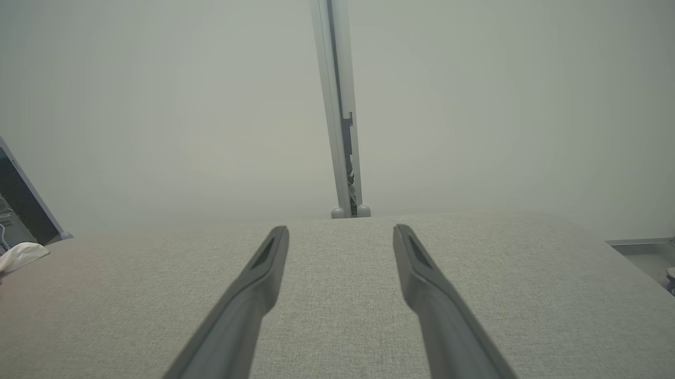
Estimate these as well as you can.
- From this vantage point, how far off is the spot at 511,286?
a) 0.280 meters
b) 0.160 meters
- a)
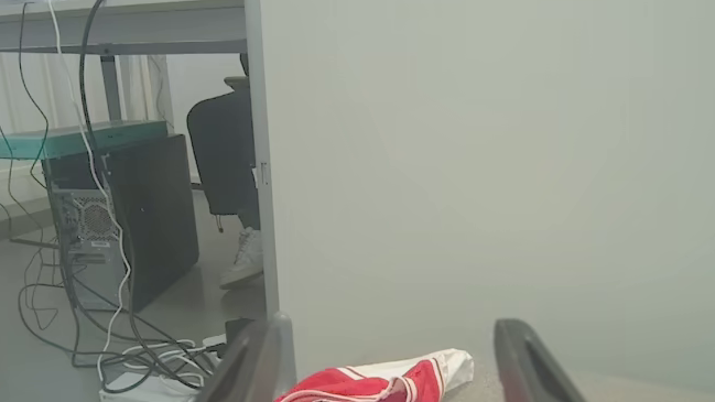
- From this vantage point, how far off is the spot at 560,208?
a) 0.237 meters
b) 0.134 meters
c) 0.420 meters
d) 0.743 meters
- d)
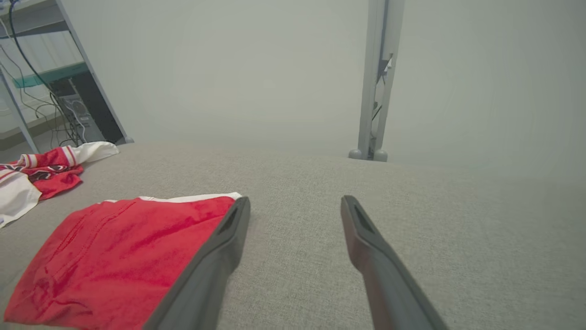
- From this vantage point, how far off is the spot at 171,136?
a) 0.510 meters
b) 2.844 meters
c) 0.905 meters
d) 1.604 meters
- c)
